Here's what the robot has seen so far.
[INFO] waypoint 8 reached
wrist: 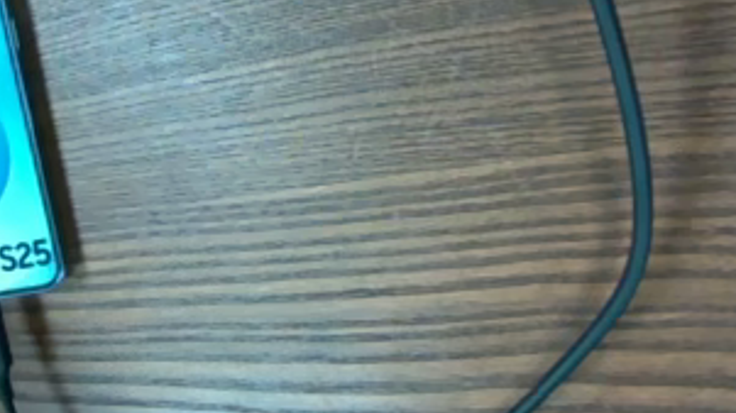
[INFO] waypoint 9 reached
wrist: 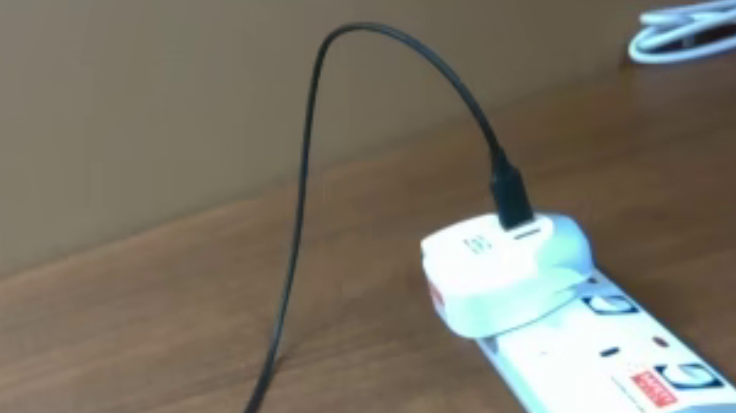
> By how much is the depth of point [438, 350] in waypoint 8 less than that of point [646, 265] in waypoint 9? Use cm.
21.0 centimeters
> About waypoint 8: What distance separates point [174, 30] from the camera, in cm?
21.9 centimeters
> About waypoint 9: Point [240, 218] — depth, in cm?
58.6 centimeters
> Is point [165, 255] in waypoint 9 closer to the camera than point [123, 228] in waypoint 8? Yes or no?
no
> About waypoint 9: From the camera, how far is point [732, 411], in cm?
30.1 centimeters
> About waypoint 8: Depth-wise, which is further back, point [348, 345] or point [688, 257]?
point [348, 345]
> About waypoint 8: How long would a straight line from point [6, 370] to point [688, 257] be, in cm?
21.8 centimeters
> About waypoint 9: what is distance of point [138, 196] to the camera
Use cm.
60.9 centimeters
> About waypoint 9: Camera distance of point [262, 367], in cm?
41.7 centimeters
